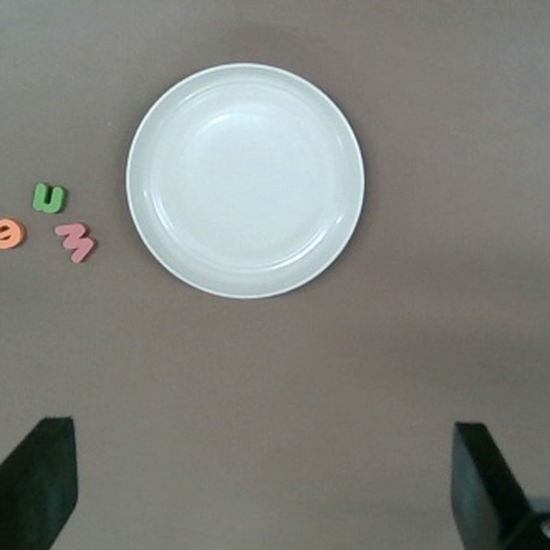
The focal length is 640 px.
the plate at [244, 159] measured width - 20 centimeters
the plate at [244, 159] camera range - 55 centimeters
